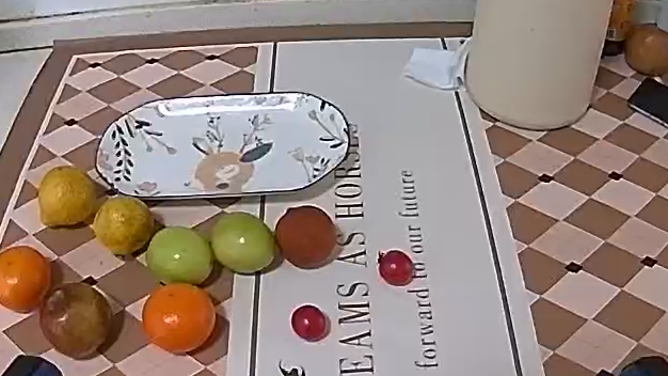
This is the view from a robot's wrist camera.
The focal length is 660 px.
(1) If I poke the small brown fruit at (648,49) on its right side, will it slide toward the centre of the photo?
Solution: yes
(2) If the camera rolled a half turn around its lens axis, which side of the image would the small brown fruit at (648,49) be on, right or left?
Solution: left
